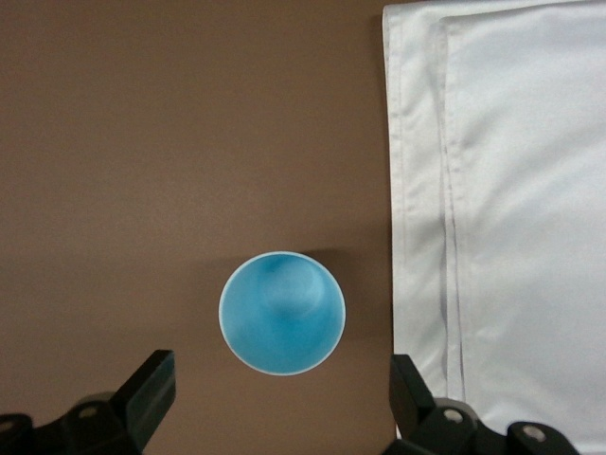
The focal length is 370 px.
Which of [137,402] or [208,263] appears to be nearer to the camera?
[137,402]

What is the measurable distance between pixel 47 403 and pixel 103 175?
202 millimetres

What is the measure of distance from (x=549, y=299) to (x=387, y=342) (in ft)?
0.442

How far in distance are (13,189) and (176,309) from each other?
0.174 metres

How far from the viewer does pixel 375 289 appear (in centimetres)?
30.1

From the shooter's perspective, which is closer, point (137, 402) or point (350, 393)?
point (137, 402)

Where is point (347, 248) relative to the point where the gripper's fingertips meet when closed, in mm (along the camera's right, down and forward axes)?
(45, -48, 137)

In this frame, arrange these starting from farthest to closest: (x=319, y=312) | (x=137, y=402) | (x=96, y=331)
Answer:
(x=96, y=331), (x=319, y=312), (x=137, y=402)

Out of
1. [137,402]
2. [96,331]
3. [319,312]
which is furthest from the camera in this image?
[96,331]

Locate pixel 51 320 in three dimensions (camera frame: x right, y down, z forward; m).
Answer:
(-0.219, 0.077, 0.312)

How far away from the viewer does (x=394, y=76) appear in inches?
11.55

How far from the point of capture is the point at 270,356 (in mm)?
245

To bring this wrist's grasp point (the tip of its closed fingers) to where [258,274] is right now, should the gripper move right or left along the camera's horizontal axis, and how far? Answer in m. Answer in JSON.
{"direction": "left", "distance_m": 0.029}

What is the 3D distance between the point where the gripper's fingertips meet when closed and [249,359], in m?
0.074

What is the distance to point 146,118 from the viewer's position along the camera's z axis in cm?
30.6

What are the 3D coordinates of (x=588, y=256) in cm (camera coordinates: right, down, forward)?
(22.7, 2.0, 29.2)

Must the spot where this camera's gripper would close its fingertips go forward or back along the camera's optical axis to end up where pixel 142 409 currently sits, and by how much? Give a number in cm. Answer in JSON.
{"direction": "back", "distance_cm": 4.2}

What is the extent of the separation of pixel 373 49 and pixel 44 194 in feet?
0.992

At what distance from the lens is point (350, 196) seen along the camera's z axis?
0.986ft

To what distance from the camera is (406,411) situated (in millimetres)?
123

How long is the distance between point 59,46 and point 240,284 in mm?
258

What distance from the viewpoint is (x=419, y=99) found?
29.3cm

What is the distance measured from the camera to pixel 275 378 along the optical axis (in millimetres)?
307

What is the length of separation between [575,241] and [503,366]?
0.116 m

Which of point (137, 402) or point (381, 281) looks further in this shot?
point (381, 281)

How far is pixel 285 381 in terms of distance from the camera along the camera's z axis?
12.07 inches

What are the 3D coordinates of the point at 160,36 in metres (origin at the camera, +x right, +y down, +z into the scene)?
(-0.122, -0.163, 0.304)
